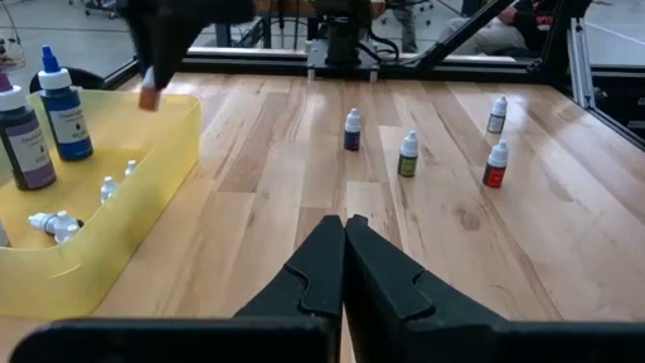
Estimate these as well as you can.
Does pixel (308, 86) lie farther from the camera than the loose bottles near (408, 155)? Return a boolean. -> True
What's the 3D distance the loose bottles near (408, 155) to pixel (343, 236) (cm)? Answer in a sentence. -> The 3D distance between the loose bottles near (408, 155) and pixel (343, 236) comes to 35 centimeters.
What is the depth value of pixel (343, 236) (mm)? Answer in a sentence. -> Relative to the camera, pixel (343, 236) sits at a depth of 91 millimeters.
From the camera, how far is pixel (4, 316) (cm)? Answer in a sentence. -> In this image, the depth of pixel (4, 316) is roughly 26 centimeters.
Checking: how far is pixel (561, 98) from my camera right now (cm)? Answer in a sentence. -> Measured from the camera, pixel (561, 98) is 68 centimeters away.
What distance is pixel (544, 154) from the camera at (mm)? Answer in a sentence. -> Pixel (544, 154) lies at roughly 495 millimeters from the camera.
